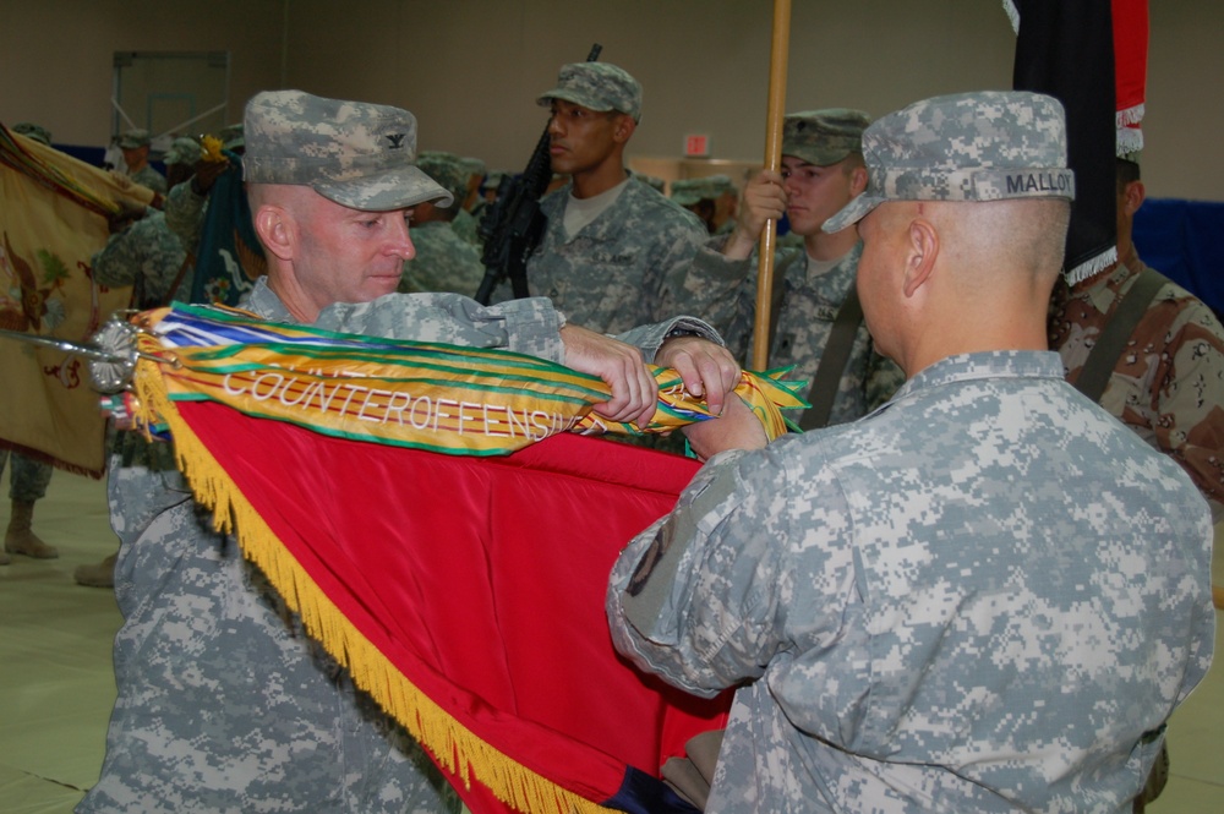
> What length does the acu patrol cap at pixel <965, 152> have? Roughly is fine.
Approx. 27 cm.
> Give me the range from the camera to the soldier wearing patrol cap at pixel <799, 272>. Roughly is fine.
Approx. 394 cm.
